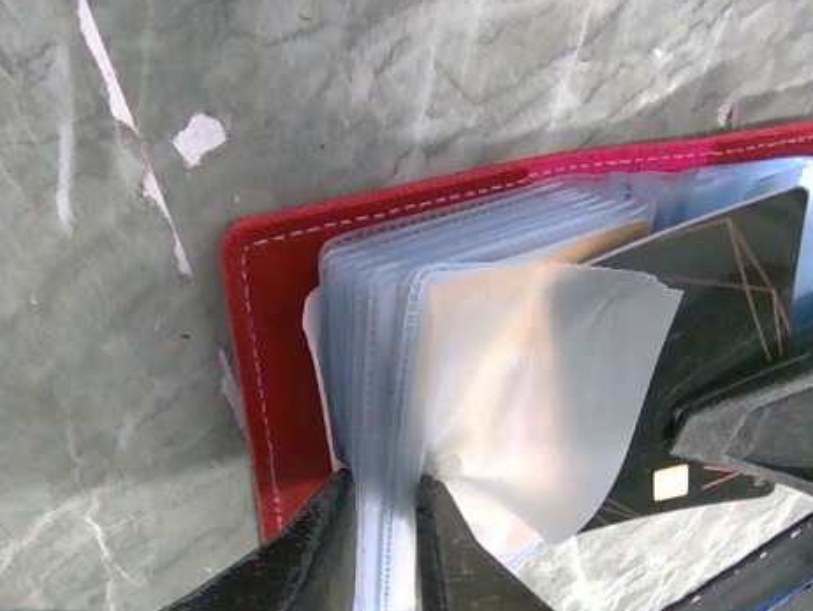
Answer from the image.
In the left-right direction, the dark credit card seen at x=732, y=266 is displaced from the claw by 6.7 cm right.
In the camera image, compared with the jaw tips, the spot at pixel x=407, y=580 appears lower.
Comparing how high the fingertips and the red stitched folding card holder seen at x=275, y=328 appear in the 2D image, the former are lower.
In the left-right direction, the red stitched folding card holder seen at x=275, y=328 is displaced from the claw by 1.9 cm left.
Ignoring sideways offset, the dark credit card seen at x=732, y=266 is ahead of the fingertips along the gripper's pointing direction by 3.4 cm.
